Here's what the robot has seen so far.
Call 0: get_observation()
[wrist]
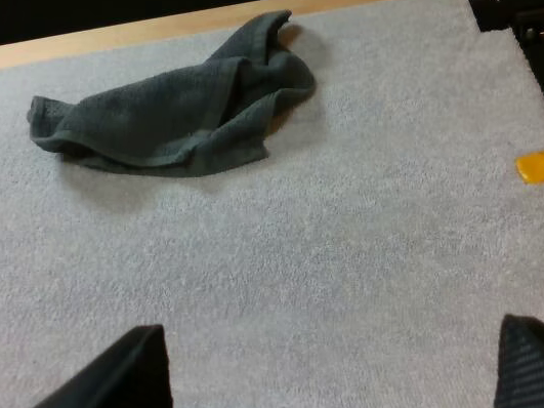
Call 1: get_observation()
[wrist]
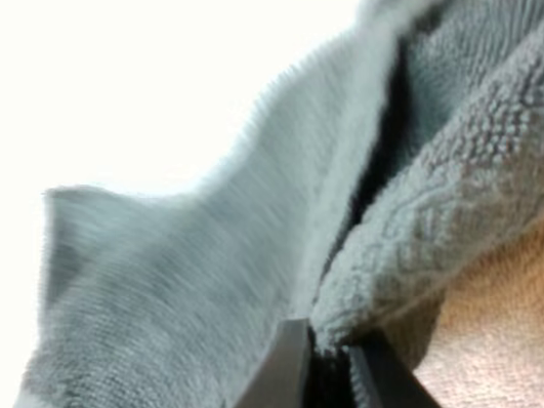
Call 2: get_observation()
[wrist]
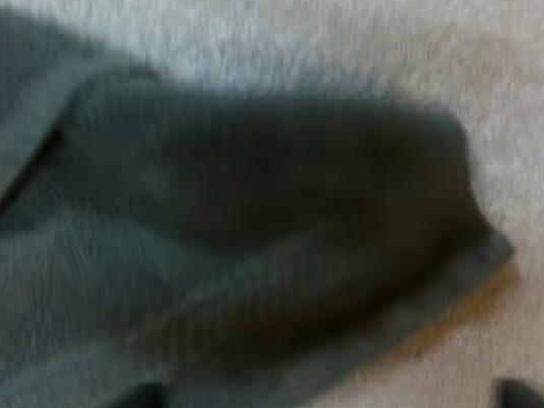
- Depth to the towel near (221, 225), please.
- 0.236 m or so.
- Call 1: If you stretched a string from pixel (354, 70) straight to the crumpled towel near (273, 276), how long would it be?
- They're about 0.078 m apart.
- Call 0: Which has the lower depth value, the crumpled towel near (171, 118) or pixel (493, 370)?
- pixel (493, 370)
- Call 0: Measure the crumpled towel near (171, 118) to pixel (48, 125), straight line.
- Straight line: 0.117 m.
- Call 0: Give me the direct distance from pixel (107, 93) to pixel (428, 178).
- ~0.267 m
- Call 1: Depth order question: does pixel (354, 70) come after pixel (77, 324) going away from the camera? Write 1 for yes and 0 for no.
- 0
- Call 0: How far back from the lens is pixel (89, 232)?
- 0.460 m or so.
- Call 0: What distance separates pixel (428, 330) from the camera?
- Depth: 0.353 m.
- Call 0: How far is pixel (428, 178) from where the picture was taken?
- The camera is 0.438 m from pixel (428, 178).
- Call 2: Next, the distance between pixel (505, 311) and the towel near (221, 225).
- I get 0.121 m.
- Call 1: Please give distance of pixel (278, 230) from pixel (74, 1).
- My estimate is 0.136 m.
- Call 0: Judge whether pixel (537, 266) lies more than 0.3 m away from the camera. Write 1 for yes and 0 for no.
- 1
